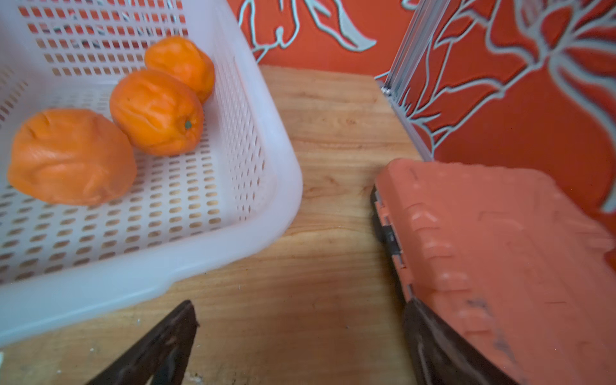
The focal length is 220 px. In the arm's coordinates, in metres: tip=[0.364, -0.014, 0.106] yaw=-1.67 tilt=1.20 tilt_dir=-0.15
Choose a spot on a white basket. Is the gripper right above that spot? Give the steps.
White basket: at (71, 44)
Where the gripper would land: (287, 342)
Gap right in the picture ~ -0.287 m
Gap up in the picture ~ 0.268 m
Picture right, in the arm's axes = (cos(yaw), sin(yaw)) = (cos(-1.67), sin(-1.67)) = (-0.099, -0.995)
Picture up, in the arm's axes = (-sin(yaw), cos(yaw)) = (0.995, -0.099)
Move = gap right * picture right + gap up * picture up = -0.287 * (-0.099, -0.995) + 0.268 * (0.995, -0.099) = (0.295, 0.259) m
Target = tip + move = (0.364, -0.014) + (0.295, 0.259) = (0.659, 0.245) m
Distance to move = sqrt(0.295**2 + 0.259**2) = 0.393 m
Lined up (within 0.02 m)? 0.393 >= 0.02, so no
